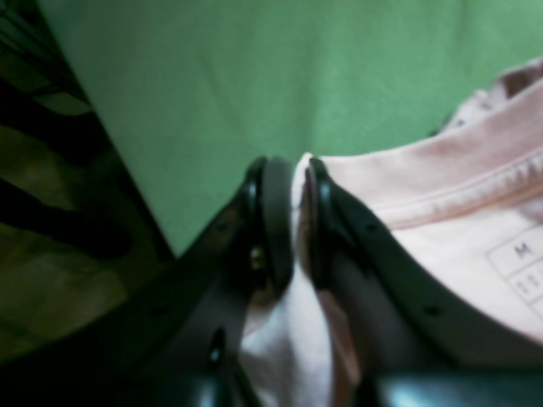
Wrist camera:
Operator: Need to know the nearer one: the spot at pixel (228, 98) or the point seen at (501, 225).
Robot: point seen at (501, 225)
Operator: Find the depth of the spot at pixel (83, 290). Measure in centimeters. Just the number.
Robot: 114.7
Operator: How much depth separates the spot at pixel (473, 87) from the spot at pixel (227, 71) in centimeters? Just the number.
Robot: 4.6
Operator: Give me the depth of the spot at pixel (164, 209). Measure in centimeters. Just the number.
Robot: 19.9
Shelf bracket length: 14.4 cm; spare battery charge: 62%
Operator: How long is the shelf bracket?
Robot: 14.4 cm
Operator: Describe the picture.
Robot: A close-up shows dark gripper fingers pinching a pale piece of fabric on a green surface, with a dark, blurry area at the left.
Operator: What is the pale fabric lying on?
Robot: A green surface
